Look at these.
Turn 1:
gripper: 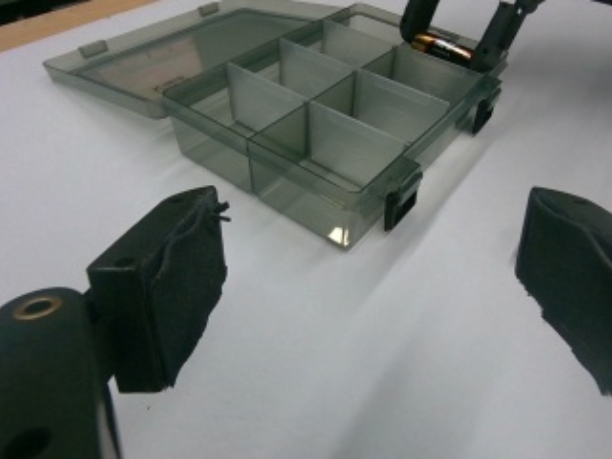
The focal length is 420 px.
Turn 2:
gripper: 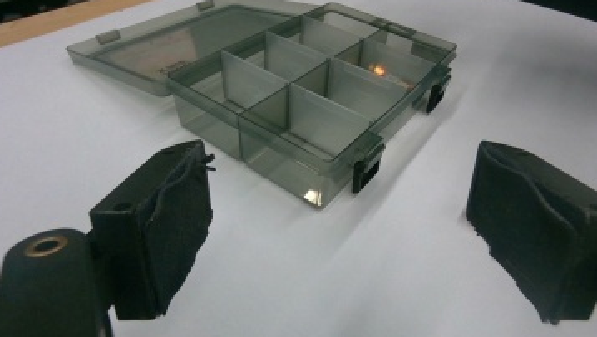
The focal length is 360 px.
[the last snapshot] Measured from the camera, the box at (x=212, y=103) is 22.0 cm away.
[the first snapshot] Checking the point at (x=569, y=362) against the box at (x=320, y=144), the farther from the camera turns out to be the box at (x=320, y=144).
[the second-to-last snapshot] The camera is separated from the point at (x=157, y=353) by 7.6 cm.
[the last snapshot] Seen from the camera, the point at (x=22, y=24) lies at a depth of 40.8 cm.
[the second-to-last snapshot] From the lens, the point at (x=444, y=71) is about 27.0 cm away.
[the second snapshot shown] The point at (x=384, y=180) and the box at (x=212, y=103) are 12.1 cm apart.
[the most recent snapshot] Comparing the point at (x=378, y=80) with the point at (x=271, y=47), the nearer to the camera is the point at (x=378, y=80).
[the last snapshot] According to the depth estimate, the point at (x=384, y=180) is 24.0 cm from the camera.
